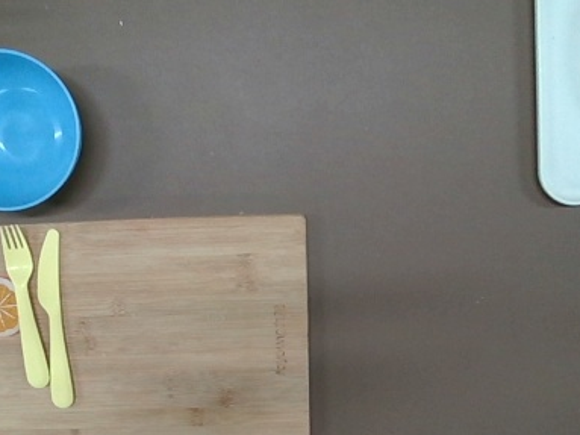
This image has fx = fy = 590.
Camera distance of the point at <150, 244>? Roughly is fine. 538 millimeters
i need the depth for the point at <412, 196>
Roughly is fine. 562 millimeters
At what distance from the camera does the point at <533, 91> appear? Roughly is fine. 562 millimeters
Checking: how far is the point at <308, 31> from my camera right now? Roughly is fine. 548 millimeters
What's the camera depth reading for the point at <547, 193>? Roughly is fine. 565 millimeters
